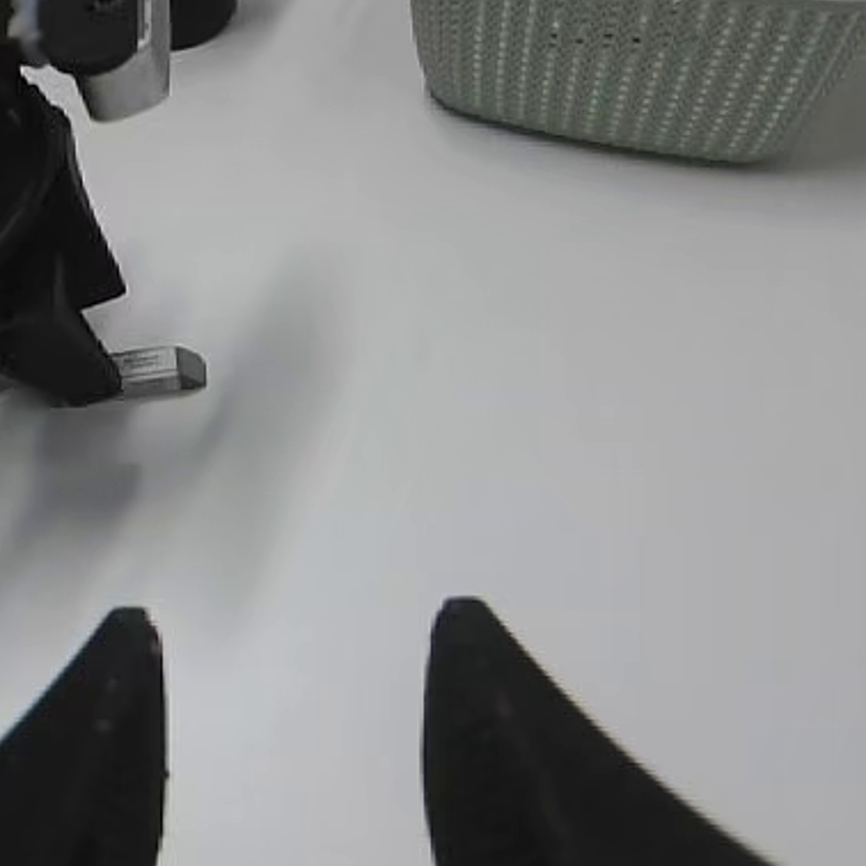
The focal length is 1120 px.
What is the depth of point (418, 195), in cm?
46.8
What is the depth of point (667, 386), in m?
0.407
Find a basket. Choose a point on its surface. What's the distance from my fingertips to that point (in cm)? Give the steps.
Where the fingertips would meet: at (300, 692), depth ≈ 12.1 cm
Basket: at (697, 53), depth ≈ 43.2 cm
Ahead = object depth - fingertip depth = 43.2 - 12.1 = 31.1 cm
Right of the fingertips ≈ 14.9 cm
Down from the fingertips ≈ -17.9 cm
Distance = √(ahead² + right² + down²) = √(31.1² + 14.9² + (-17.9)²) = 38.9 cm
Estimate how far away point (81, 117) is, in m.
0.500
